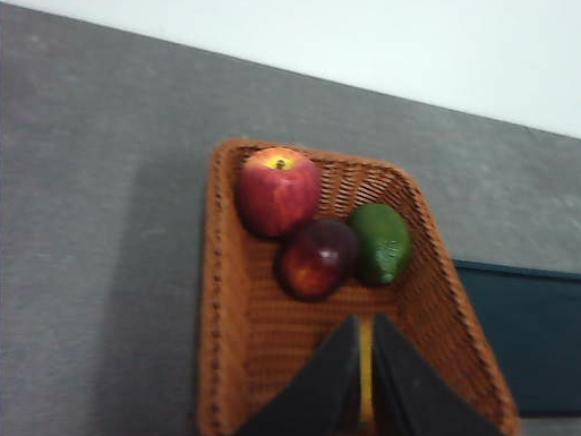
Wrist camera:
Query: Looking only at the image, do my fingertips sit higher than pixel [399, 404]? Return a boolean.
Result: true
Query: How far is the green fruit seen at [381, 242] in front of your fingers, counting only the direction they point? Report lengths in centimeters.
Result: about 27.6 centimeters
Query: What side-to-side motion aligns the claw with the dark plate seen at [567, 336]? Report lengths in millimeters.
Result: right 192 millimeters
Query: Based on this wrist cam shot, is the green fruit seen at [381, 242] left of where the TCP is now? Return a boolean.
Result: false
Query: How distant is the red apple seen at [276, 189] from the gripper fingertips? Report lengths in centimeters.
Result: about 29.3 centimeters
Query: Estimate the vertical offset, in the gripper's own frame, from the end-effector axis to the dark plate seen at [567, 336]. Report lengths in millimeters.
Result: down 221 millimeters
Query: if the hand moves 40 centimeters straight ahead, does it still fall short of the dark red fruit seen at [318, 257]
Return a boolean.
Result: false
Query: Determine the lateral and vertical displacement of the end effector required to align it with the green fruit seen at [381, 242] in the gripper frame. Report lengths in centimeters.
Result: right 1.1 centimeters, down 10.4 centimeters
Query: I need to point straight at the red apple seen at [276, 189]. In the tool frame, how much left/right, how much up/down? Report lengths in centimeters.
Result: left 7.2 centimeters, down 5.9 centimeters
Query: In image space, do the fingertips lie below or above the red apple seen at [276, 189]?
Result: below
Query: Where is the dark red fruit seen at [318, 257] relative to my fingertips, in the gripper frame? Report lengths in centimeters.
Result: left 3.6 centimeters, down 9.6 centimeters, forward 23.4 centimeters
